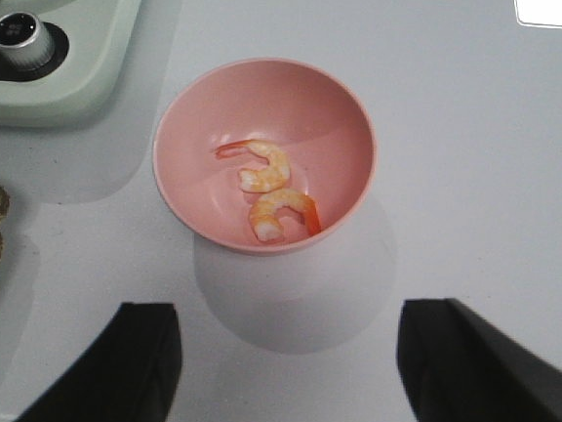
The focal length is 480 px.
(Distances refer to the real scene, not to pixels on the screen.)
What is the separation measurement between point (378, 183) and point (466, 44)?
5.96 inches

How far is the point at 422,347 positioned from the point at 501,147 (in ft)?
0.994

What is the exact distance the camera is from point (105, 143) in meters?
0.360

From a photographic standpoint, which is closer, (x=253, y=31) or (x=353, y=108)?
(x=353, y=108)

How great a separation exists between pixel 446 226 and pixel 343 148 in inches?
3.52

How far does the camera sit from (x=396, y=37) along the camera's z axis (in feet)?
1.309

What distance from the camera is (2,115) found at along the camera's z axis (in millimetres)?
316

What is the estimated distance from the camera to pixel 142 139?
1.188 ft

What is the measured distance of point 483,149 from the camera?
354 mm

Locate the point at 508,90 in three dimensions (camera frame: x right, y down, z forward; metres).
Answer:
(0.177, -0.094, 0.376)

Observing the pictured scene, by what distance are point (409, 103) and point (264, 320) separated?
199 millimetres

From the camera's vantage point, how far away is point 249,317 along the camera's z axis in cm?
30.8

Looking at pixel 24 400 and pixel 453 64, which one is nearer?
pixel 24 400

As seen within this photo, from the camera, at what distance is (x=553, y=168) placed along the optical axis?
34.7 cm

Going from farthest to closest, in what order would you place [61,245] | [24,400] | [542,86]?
1. [542,86]
2. [61,245]
3. [24,400]

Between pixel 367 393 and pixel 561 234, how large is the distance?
16.9 centimetres

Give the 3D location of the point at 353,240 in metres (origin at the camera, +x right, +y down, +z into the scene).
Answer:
(0.049, 0.020, 0.327)

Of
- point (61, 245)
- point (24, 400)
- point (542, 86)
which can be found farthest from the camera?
point (542, 86)

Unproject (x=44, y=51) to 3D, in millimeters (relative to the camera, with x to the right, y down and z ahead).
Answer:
(-151, -102, 308)

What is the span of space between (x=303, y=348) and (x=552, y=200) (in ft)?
0.658

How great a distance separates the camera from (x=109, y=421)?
0.082 m

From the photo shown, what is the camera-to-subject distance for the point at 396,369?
293 millimetres

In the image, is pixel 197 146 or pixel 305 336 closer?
pixel 305 336
